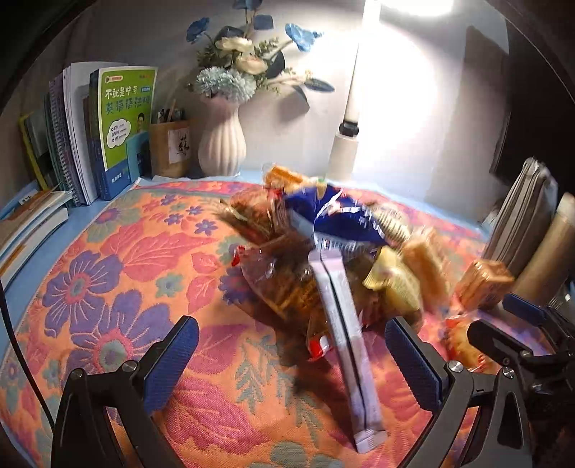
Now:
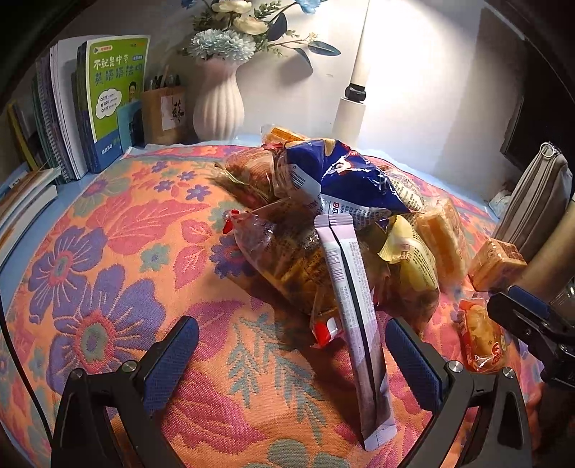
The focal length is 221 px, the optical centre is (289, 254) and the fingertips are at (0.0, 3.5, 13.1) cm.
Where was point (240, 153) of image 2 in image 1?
[244, 191]
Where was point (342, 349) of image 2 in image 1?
[333, 365]
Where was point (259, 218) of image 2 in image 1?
[262, 253]
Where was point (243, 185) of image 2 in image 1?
[246, 221]
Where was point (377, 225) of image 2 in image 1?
[364, 257]
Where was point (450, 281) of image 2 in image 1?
[437, 301]
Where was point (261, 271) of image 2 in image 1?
[264, 299]
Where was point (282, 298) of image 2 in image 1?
[282, 321]
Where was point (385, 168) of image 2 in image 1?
[373, 203]
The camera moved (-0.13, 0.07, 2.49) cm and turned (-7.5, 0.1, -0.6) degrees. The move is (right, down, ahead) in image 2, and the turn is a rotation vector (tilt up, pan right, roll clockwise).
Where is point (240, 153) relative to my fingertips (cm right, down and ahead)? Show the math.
In image 1: (244, 191)
Lens distortion: small
With the camera's turn undone = (244, 191) rotated by (7.5, -0.1, 0.6) degrees = (242, 158)
Disparity in y = 158 - 153 = 5 px, too small to triangulate
Estimated depth ≈ 23.1 cm
Right of the camera ≈ -5.6 cm
Down from the camera ≈ -11.5 cm
Offset = (right, down, depth) - fingertips = (-5.6, -11.5, 23.1) - (0.0, 3.5, 13.1) = (-5.6, -15.0, 10.0) cm
Between the fingers? no
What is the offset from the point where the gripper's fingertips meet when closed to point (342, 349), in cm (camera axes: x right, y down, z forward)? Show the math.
In image 1: (333, 365)
Lens distortion: too large to triangulate
Estimated depth ≈ 13.1 cm
Right of the camera ≈ 3.4 cm
Down from the camera ≈ 6.1 cm
Offset = (right, down, depth) - fingertips = (3.4, 6.1, 13.1) - (0.0, 3.5, 13.1) = (3.4, 2.6, 0.0) cm
Between the fingers? no
